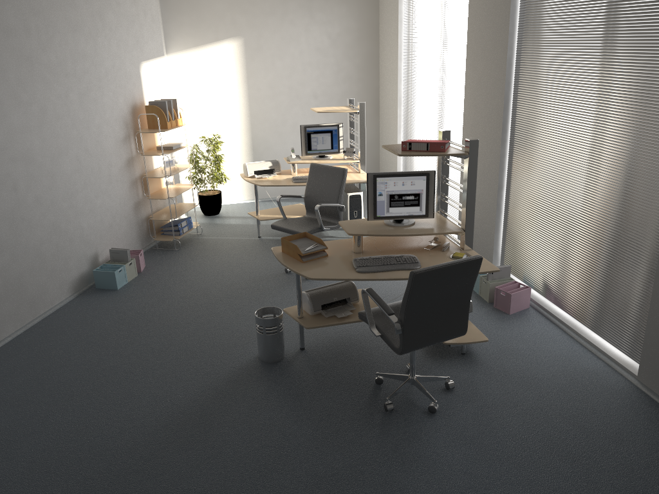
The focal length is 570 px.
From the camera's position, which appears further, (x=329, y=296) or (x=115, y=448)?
(x=329, y=296)

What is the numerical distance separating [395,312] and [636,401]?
1.65m

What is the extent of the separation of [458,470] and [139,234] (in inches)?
186

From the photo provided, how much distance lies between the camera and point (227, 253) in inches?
256

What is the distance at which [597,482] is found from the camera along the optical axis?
3.05 m

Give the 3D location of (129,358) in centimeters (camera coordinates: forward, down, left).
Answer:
(441, 86, 154)

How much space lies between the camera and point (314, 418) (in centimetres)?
364

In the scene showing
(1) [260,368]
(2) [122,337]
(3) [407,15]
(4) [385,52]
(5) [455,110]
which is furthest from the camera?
(4) [385,52]

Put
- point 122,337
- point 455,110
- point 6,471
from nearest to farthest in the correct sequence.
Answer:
point 6,471 → point 122,337 → point 455,110

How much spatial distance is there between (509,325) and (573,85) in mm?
1941

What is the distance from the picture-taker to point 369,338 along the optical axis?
459cm

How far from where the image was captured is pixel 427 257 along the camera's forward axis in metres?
4.20

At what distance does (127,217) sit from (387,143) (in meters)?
3.91

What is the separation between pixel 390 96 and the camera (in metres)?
8.07

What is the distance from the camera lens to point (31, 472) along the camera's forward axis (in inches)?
128

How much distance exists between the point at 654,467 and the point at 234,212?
6.08 m

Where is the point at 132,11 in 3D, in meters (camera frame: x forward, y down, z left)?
(6.24, -2.57, 2.16)

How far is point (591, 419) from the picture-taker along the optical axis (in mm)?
3541

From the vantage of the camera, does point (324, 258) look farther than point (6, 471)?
Yes

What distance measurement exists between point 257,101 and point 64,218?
3639 mm

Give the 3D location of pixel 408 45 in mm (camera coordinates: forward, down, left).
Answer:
(7376, -2599, -1019)

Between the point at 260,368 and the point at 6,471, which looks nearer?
the point at 6,471

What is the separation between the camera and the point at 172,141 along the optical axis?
7.22 m
